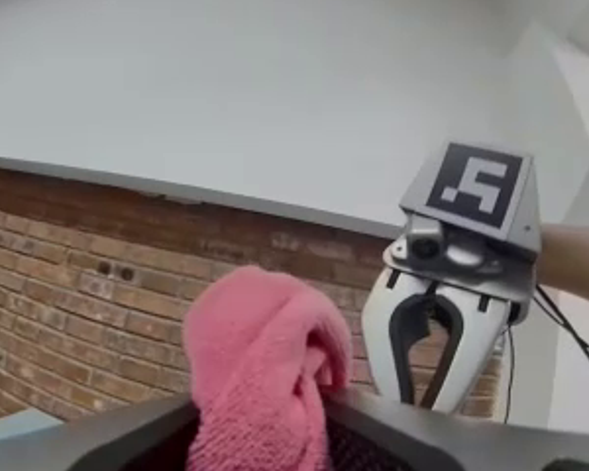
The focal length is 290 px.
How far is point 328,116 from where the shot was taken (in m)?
0.727

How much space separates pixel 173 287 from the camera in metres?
0.696

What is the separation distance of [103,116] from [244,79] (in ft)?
1.299

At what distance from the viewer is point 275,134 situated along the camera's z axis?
2.277 feet

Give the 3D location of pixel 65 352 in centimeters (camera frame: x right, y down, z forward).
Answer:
(-59.6, 31.5, 60.7)

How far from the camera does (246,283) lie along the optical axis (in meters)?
0.097

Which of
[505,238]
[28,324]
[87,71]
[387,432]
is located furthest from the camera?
[87,71]

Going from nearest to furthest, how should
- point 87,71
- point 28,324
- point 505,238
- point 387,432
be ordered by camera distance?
point 387,432 → point 505,238 → point 28,324 → point 87,71

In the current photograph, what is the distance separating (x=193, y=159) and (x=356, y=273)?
0.494 meters

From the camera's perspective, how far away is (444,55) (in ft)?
2.823

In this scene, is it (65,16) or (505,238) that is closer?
(505,238)

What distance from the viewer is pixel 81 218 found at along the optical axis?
709 millimetres

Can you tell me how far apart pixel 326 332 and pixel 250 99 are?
738 millimetres

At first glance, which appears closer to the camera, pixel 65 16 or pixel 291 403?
pixel 291 403

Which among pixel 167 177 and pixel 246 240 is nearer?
pixel 167 177

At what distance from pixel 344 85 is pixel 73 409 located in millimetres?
1134

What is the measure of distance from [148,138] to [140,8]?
585 mm

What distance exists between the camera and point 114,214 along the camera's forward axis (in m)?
0.726

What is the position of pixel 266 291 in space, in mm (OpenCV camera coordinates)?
(-9, 18, 96)

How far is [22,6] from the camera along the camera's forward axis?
0.770 meters

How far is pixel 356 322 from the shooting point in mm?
729

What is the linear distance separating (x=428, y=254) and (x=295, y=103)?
2.120 ft

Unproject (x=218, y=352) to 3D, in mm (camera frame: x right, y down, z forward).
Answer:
(-22, 35, 83)
